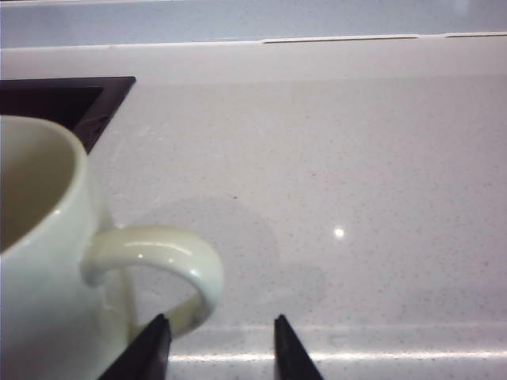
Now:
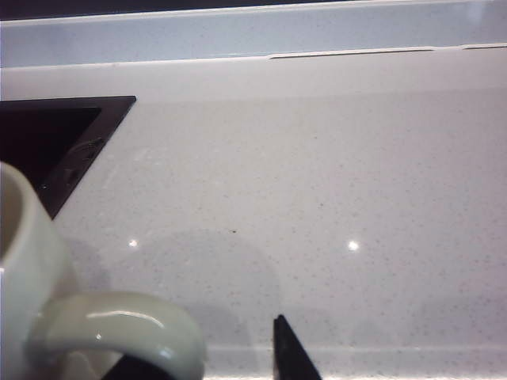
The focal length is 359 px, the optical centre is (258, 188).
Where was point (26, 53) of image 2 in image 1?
[24, 34]
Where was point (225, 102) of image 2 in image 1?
[221, 83]
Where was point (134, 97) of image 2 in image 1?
[133, 78]
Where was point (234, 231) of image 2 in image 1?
[235, 197]
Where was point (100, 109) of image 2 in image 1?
[102, 89]
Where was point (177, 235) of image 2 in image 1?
[184, 201]
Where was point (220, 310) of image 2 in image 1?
[226, 261]
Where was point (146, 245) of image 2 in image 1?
[156, 208]
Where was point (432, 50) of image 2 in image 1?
[416, 37]
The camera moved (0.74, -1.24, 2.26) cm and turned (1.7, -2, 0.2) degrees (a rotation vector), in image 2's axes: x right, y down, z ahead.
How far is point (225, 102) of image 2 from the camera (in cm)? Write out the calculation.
Same point in image 1: (221, 83)
Lens distortion: small
Corrected for the turn = (221, 83) rotated by (-1.7, 2, -0.2) degrees = (234, 95)
Parallax in x = 234 - 225 = 9 px, too small to triangulate
Estimated depth ≈ 35.1 cm
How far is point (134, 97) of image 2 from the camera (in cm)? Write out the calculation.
Same point in image 1: (133, 78)
Lens distortion: small
Corrected for the turn = (133, 78) rotated by (-1.7, 2, -0.2) degrees = (148, 91)
Parallax in x = 148 - 134 = 14 px
Pixels from centre = 148 - 258 = -110 px
Depth = (focal length · move right - pixels from centre · move ahead) / parallax = (359 · 0.74 - (-110) · 2.26) / 14 = (265.66 - (-248.6)) / 14 = 514.26 / 14 = 36.7 cm
